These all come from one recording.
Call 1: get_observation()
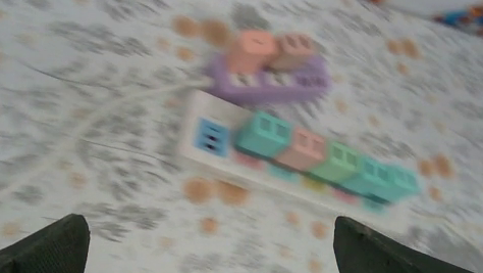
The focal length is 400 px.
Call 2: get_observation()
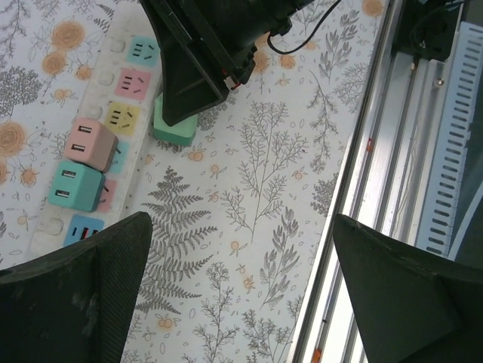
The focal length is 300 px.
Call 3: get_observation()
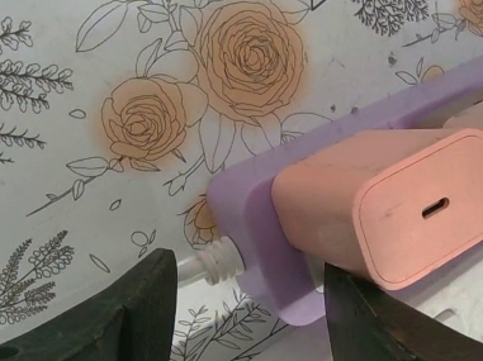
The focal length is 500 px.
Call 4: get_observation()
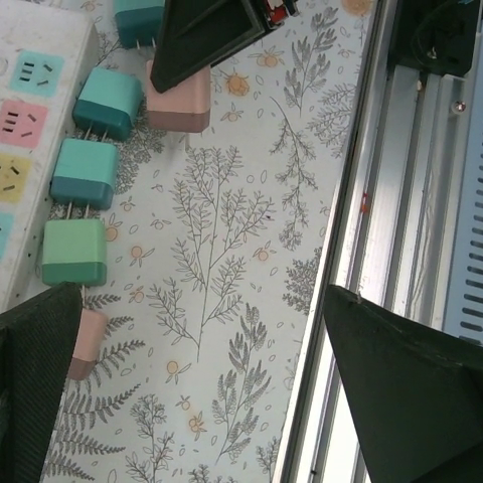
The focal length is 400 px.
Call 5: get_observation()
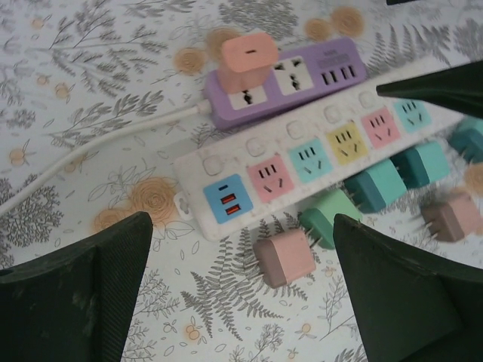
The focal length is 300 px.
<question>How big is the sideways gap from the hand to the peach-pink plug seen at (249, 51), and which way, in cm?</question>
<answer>Looks like 0.5 cm to the right.</answer>
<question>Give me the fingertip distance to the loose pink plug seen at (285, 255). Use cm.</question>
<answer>Roughly 12.6 cm.</answer>
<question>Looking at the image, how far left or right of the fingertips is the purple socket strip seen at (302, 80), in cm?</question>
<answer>That's 5.7 cm to the right.</answer>
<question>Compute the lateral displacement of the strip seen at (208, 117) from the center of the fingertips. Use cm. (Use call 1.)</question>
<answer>Roughly 0.2 cm to the left for the strip seen at (208, 117).</answer>
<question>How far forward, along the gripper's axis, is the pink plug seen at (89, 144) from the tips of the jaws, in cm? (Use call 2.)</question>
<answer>I'd say 11.3 cm.</answer>
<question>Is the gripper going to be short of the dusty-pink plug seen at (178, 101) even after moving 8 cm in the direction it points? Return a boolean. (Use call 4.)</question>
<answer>true</answer>
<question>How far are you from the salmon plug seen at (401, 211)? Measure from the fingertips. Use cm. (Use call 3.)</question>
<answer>About 5.5 cm straight-line.</answer>
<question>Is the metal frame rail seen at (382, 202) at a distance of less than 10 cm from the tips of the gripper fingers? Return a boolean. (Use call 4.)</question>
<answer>false</answer>
